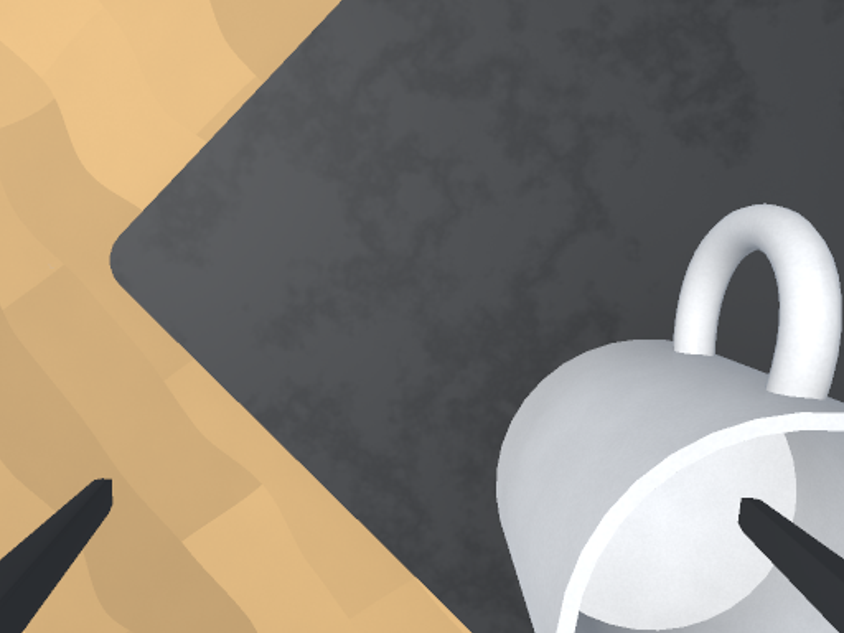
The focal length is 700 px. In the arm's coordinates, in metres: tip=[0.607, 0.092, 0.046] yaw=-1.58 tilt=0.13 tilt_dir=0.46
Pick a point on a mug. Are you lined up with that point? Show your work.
Mug: pixel (688, 529)
Where the gripper would land: (420, 377)
Gap right in the image ≈ 0.077 m
Gap up in the image ≈ -0.040 m
Image right, in the arm's axes = (cos(yaw), sin(yaw)) = (cos(-1.58), sin(-1.58)) = (-0.009, -1.000)
Image up, in the arm's axes = (-sin(yaw), cos(yaw)) = (1.000, -0.009)
Move = gap right * image right + gap up * image up = 0.077 * (-0.009, -1.000) + (-0.040) * (1.000, -0.009) = (-0.041, -0.077) m
New position = tip + move = (0.607, 0.092) + (-0.041, -0.077) = (0.566, 0.015) m
Length of the move = sqrt((-0.041)^2 + (-0.077)^2) = 0.087 m
Lined up (within 0.02 m)? 0.087 >= 0.02, so no
